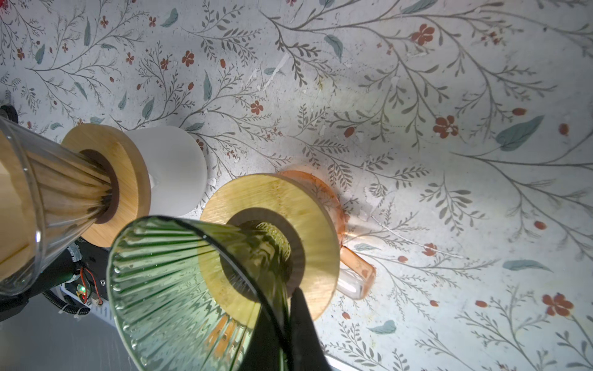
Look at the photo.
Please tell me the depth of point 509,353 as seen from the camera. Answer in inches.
7.3 inches
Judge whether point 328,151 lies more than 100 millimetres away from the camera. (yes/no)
yes
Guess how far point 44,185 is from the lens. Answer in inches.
4.5 inches
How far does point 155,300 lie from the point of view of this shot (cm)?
11.2 centimetres
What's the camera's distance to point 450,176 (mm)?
182 millimetres
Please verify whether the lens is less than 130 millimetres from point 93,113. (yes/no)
no
